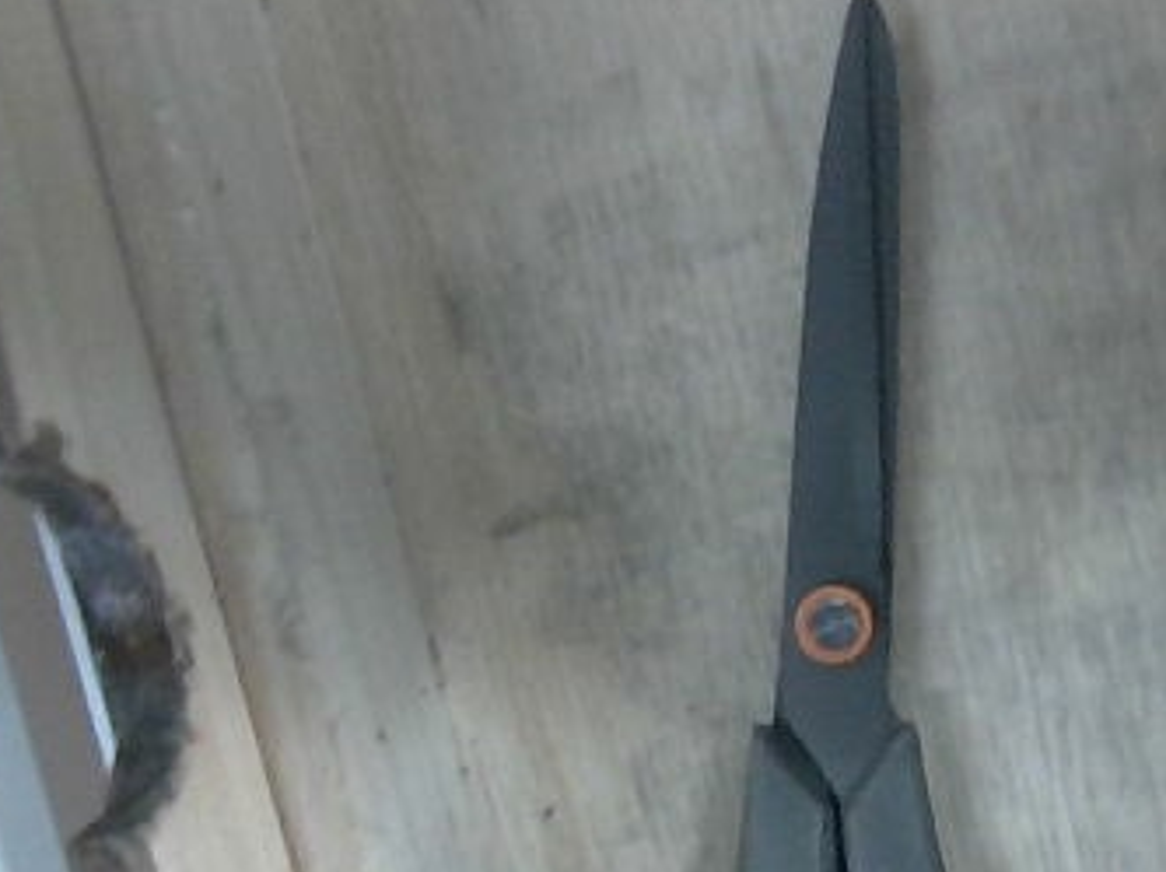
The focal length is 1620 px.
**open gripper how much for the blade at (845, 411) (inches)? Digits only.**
0.5

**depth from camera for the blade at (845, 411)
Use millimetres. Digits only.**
216

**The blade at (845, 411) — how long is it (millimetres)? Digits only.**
102

